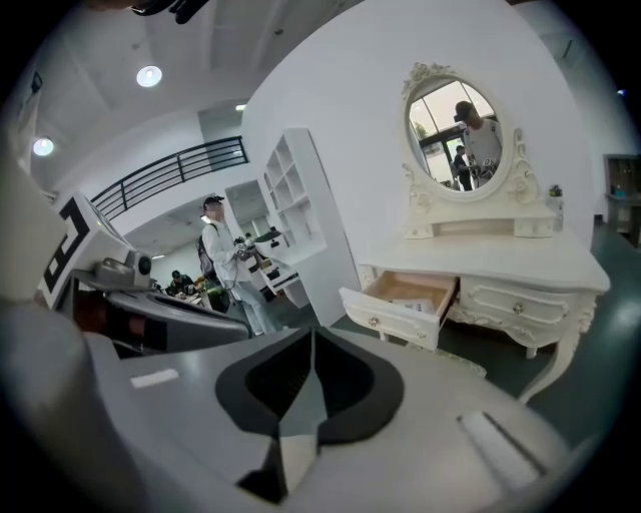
Question: What's the distance from my viewpoint to the spot at (357, 179)?
A) 1.99 m
B) 1.05 m
Answer: B)

Question: What's the distance from my viewpoint to the drawer located at (401, 300)?
A) 0.82 m
B) 1.86 m
C) 0.54 m
D) 1.23 m
Answer: C)

Question: What's the distance from my viewpoint to the spot at (326, 225)?
A) 0.70 m
B) 1.33 m
Answer: B)

Question: What's the distance from my viewpoint to the spot at (379, 296)?
A) 0.64 m
B) 2.23 m
C) 1.20 m
D) 4.16 m
Answer: A)

